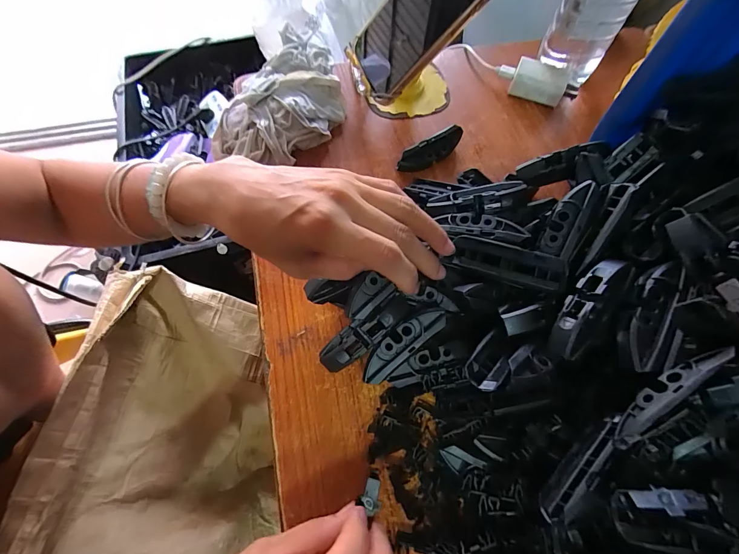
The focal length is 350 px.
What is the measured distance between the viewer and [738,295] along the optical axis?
0.173 metres

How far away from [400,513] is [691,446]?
0.159 m

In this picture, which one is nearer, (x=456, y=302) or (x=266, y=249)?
(x=266, y=249)

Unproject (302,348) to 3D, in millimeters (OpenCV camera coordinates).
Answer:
(-50, 54, 263)

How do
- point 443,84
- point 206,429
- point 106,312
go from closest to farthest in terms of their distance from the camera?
1. point 106,312
2. point 443,84
3. point 206,429

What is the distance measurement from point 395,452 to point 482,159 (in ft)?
0.900

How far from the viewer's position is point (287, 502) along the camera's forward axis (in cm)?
22.2

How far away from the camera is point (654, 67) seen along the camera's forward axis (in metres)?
0.255

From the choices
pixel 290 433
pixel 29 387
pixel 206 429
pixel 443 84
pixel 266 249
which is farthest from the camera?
pixel 206 429

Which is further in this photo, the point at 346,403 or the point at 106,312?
the point at 106,312

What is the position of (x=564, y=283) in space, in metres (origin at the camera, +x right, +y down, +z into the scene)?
(0.122, 0.004, 0.221)

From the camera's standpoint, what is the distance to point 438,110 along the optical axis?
14.67 inches

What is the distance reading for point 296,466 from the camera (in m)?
0.231

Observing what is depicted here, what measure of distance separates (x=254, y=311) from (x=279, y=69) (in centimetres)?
29.1

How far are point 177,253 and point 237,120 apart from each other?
36.3 centimetres

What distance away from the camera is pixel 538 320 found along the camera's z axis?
0.217m

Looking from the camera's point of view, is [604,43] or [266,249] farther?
[604,43]

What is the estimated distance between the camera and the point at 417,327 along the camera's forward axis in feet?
0.788

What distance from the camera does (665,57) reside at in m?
0.249

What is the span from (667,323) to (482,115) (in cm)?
27.1

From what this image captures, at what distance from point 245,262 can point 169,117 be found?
42.7 centimetres

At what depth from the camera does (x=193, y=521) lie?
41.5cm

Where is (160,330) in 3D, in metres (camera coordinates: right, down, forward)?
(-0.251, 0.065, 0.425)
